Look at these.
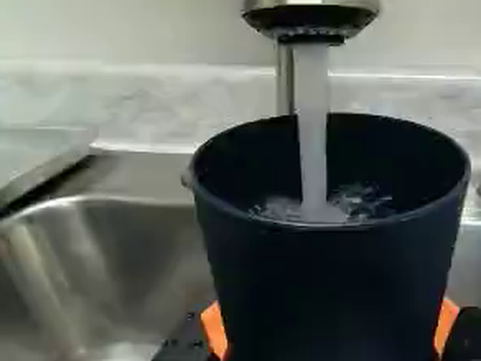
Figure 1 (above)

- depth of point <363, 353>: 9 cm
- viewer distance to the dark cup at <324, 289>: 8 cm
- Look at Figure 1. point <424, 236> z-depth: 8 cm
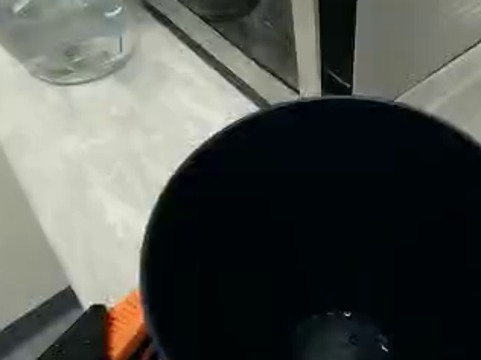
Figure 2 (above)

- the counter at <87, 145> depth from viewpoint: 37 cm
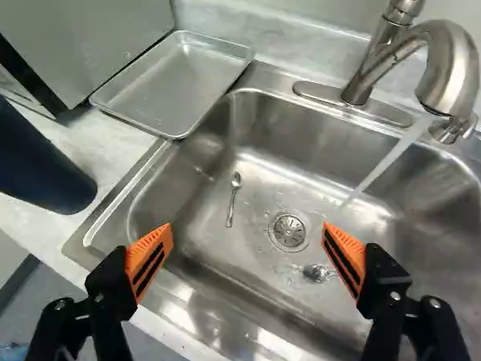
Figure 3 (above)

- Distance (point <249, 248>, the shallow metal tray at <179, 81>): 43 cm
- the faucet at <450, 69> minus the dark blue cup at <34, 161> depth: -5 cm
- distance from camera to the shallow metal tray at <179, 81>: 45 cm
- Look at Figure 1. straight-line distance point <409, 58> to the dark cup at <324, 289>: 40 cm
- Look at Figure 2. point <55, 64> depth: 41 cm
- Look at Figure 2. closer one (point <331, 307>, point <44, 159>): point <331, 307>
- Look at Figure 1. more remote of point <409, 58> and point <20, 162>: point <20, 162>
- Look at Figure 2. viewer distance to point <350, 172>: 13 cm
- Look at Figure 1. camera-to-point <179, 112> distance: 50 cm
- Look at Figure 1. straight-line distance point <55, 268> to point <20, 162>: 14 cm
